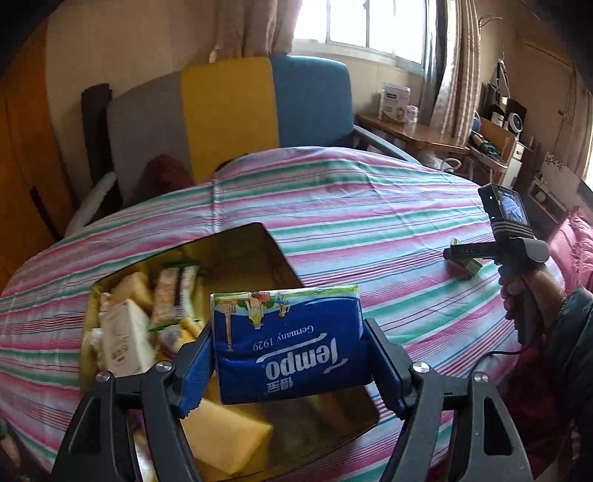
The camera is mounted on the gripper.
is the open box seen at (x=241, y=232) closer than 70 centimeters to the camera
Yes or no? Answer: yes
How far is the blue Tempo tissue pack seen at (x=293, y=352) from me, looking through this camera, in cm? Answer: The camera sees the blue Tempo tissue pack seen at (x=293, y=352) at a depth of 9.1 centimeters.
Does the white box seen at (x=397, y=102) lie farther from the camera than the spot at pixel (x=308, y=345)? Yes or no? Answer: yes
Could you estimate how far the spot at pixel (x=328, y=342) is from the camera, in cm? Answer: The estimated depth of the spot at pixel (x=328, y=342) from the camera is 9.3 centimeters.
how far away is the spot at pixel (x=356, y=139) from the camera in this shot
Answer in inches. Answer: The spot at pixel (x=356, y=139) sits 37.8 inches from the camera.
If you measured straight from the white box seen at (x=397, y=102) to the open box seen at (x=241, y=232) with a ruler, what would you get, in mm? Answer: As the crow flies, the white box seen at (x=397, y=102) to the open box seen at (x=241, y=232) is 1228 millimeters.
